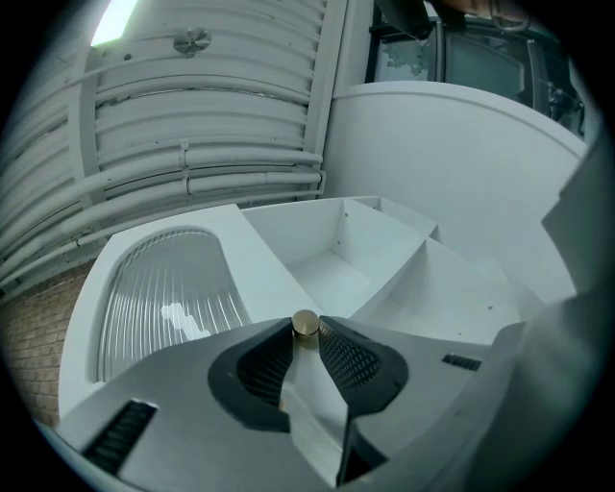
Q1. Distance, the surface at (393, 130) to the surface at (291, 297), in centimetres?
A1. 119.4

Q2. Distance, the surface at (339, 280) to the surface at (276, 297), in centimetres?
A2. 41.5

Q3. Distance, the surface at (292, 188) to the surface at (412, 156), in centimetres?
A3. 90.4

Q4. How far is the surface at (292, 188) from me, looking through this camera, in centimetres?
A4. 114.6

Q5. What's the depth of the surface at (412, 156) in this frame, in centimetres?
A5. 71.4

Q6. How far into the scene is the surface at (339, 280), counting from the camera, in centimetres?
A6. 51.5

Q7. What distance is the surface at (291, 297) from the camera at, in centimetres?
A7. 13.6

